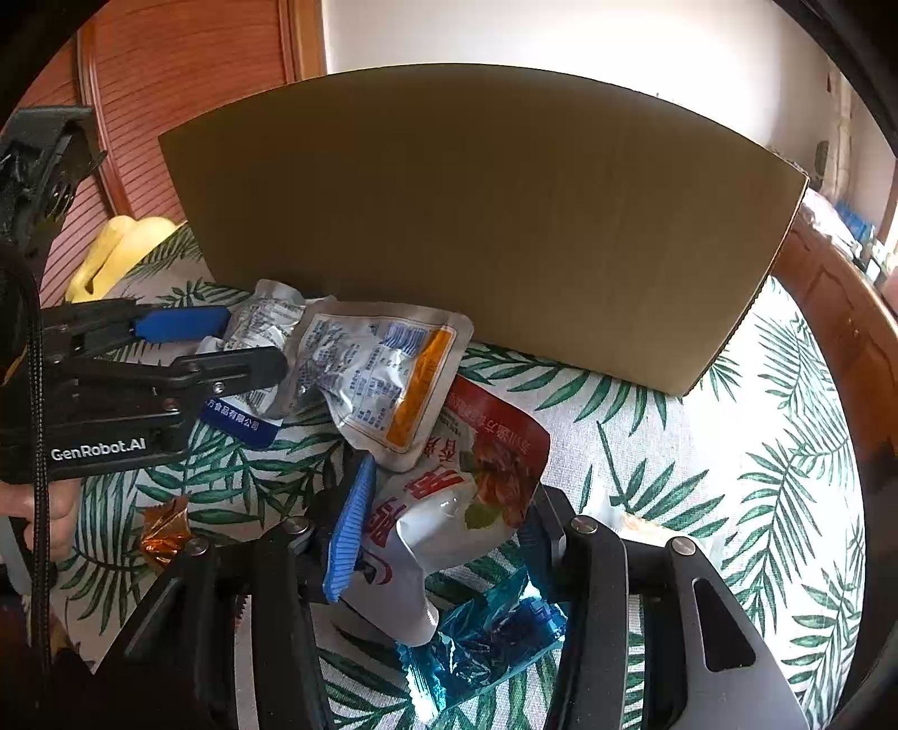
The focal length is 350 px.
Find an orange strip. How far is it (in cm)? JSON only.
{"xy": [407, 416], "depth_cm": 12.2}
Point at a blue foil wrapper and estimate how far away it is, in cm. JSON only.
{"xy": [488, 619], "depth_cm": 7.8}
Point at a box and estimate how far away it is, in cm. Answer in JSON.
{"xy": [600, 226], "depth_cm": 9.9}
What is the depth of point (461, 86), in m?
0.076
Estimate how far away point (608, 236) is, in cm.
10.0
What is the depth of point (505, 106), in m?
0.078
